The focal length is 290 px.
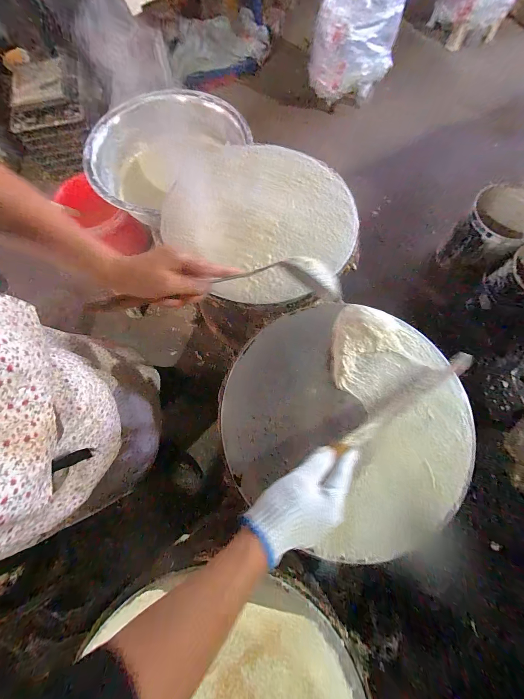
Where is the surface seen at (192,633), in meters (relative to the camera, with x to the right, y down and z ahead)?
(-0.068, 0.278, 0.279)

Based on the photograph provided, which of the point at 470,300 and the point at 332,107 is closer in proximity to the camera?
the point at 470,300

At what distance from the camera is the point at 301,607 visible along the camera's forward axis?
1.241ft

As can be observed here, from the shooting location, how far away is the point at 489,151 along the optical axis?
4.858 ft

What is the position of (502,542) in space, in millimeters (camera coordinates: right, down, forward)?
(496, 397, 588)

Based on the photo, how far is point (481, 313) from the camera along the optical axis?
4.586 ft

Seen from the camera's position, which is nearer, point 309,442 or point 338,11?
point 309,442

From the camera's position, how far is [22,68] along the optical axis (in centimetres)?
150.6

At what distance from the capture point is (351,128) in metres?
2.06

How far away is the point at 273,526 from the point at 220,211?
1.787 feet

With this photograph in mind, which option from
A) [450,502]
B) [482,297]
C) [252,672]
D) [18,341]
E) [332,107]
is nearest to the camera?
[18,341]

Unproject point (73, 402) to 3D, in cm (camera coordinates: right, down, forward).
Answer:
(-28.6, 7.9, 43.2)

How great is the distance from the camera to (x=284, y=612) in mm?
360

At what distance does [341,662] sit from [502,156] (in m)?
1.99

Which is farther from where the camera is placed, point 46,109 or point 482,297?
point 46,109

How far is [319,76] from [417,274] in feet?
4.68

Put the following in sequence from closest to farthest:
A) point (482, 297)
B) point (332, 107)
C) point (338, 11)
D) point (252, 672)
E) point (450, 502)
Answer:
point (252, 672) < point (450, 502) < point (482, 297) < point (338, 11) < point (332, 107)

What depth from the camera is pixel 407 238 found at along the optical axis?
5.436 feet

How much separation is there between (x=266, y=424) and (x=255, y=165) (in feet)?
1.76

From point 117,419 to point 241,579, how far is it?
325 millimetres

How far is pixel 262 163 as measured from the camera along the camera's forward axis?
0.62m

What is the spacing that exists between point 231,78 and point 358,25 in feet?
3.23

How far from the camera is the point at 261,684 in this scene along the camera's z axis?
36.1 centimetres
